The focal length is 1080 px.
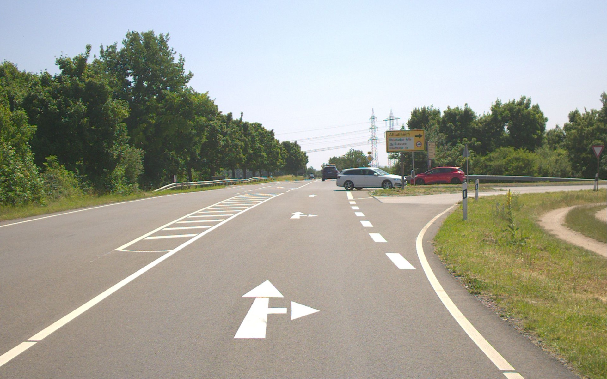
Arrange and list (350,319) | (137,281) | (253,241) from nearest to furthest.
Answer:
(350,319)
(137,281)
(253,241)

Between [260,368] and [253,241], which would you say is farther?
[253,241]

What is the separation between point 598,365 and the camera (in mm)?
8258

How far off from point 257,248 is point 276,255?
154 cm

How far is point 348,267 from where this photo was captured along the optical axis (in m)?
16.3

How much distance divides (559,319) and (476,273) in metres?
4.54

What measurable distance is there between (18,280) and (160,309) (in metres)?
3.40

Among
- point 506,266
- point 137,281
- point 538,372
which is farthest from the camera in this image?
point 506,266

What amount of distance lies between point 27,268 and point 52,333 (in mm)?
6214

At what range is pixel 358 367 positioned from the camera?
8.37 meters

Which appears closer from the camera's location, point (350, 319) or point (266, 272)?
point (350, 319)

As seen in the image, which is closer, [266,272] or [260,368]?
[260,368]

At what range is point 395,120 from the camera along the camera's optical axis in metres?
63.2

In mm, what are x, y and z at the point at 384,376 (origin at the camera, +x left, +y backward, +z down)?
(-611, -7989, 1397)

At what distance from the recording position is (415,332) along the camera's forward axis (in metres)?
10.1

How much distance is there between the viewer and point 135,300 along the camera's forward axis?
12212 millimetres

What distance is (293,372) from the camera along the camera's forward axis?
813cm

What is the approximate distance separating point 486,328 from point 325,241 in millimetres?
11789

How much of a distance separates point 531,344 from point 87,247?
11.9 m

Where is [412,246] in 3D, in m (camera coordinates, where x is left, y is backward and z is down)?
(-2.15, -20.98, 1.17)

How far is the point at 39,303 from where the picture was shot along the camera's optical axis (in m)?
11.7

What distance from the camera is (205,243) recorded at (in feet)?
69.0

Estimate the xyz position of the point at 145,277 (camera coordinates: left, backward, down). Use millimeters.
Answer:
(2104, -14601, 1235)
